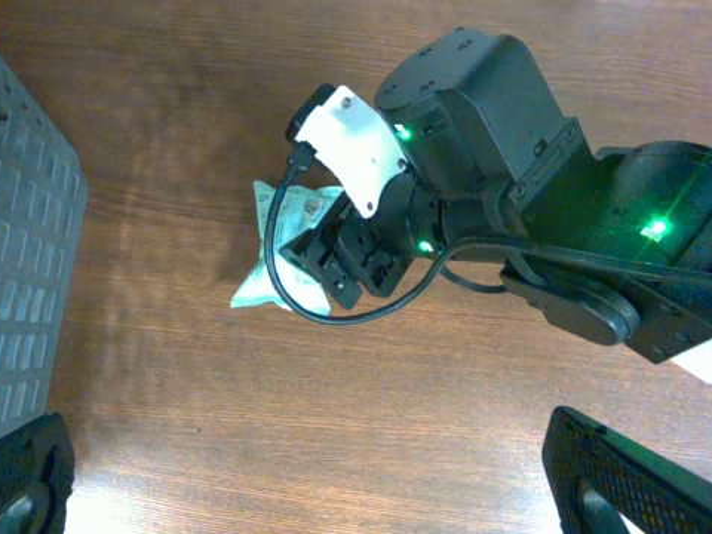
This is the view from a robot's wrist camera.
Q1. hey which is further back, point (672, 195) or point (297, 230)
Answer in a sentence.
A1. Point (297, 230) is the farther one.

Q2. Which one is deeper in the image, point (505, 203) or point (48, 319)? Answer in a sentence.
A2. Point (48, 319) is the farther one.

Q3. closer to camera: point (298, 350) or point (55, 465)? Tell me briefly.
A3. Point (55, 465), by the look of it.

